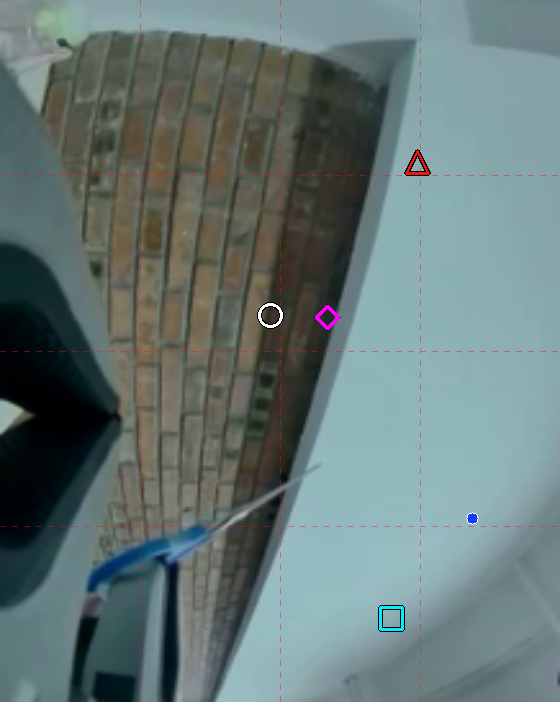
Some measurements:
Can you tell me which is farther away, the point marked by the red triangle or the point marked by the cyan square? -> point marked by the cyan square
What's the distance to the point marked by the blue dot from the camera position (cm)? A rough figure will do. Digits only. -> 97
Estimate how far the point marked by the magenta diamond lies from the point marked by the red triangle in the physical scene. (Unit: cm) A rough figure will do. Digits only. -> 37
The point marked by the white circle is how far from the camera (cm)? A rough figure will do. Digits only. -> 69
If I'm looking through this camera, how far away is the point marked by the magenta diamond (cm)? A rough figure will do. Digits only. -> 72
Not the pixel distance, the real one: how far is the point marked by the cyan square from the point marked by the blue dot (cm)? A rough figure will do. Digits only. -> 104
